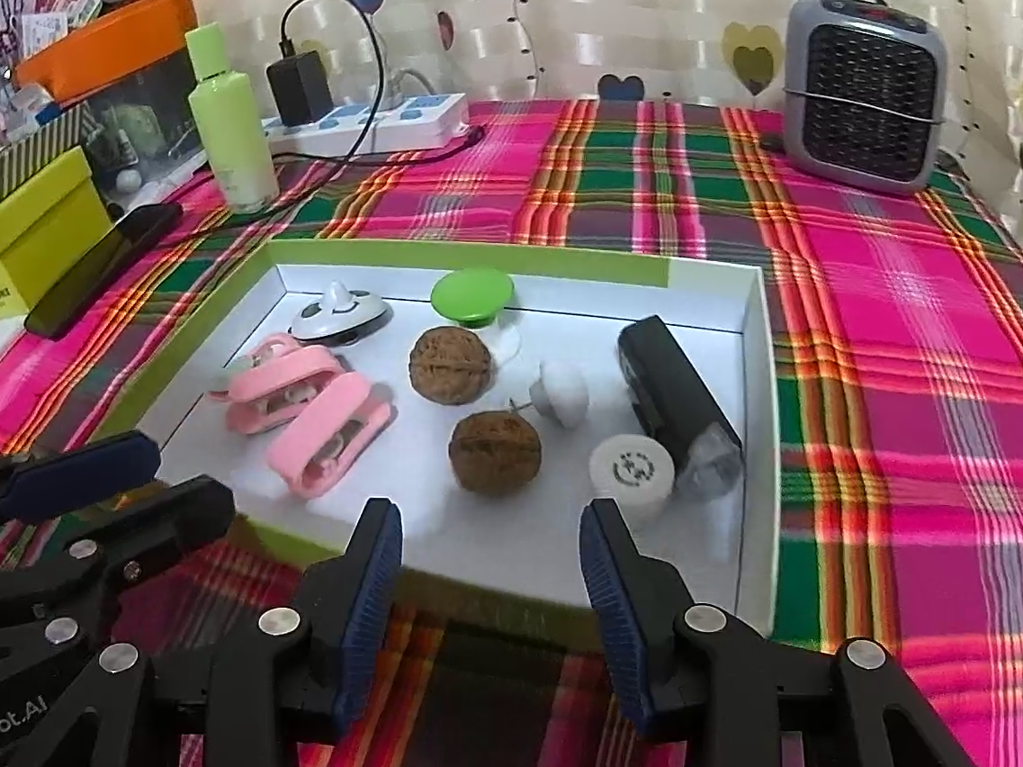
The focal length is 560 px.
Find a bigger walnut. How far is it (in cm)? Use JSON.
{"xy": [452, 366], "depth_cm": 19.8}
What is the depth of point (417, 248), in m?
0.242
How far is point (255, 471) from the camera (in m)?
0.204
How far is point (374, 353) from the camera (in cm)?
24.3
